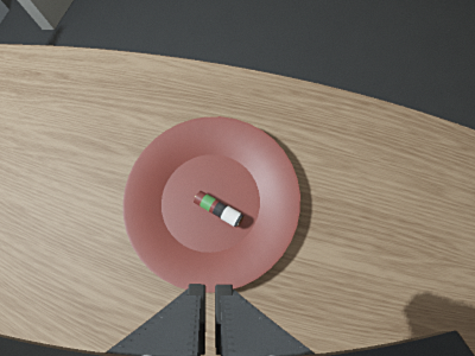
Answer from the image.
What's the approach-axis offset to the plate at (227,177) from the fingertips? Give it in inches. It's 8.1 in.
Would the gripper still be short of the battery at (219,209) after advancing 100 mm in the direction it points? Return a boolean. true
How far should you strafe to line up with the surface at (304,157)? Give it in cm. Should be 9.6 cm right.
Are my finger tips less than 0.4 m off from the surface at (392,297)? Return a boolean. true
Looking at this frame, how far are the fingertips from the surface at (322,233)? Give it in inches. Something like 8.1 in.
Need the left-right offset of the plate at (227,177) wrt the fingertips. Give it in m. My estimate is 0.016 m right.
